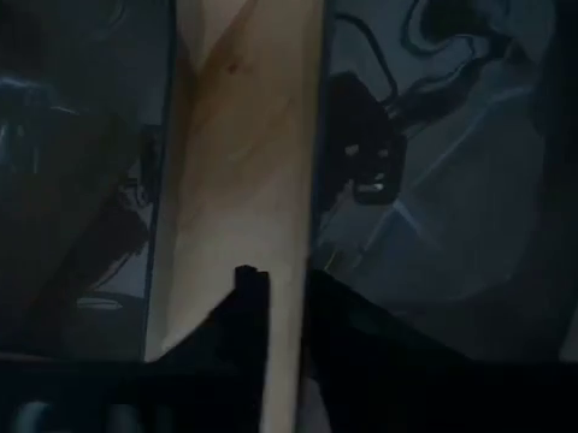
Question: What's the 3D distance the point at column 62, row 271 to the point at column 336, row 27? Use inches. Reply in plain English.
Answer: Straight-line distance, the point at column 62, row 271 to the point at column 336, row 27: 6.0 in.

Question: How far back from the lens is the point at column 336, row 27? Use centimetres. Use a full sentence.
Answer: In this image, the depth of the point at column 336, row 27 is roughly 14.7 cm.

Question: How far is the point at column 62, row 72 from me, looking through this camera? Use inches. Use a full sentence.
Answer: The distance from the camera to the point at column 62, row 72 is 5.5 in.

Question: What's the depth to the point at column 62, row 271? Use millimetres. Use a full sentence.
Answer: From the viewpoint of this photo, the point at column 62, row 271 is 165 mm away.

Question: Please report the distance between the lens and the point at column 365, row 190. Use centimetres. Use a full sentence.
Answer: The point at column 365, row 190 is at a depth of 16.6 cm.

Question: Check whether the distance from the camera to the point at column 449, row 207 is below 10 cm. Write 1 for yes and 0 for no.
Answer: 0

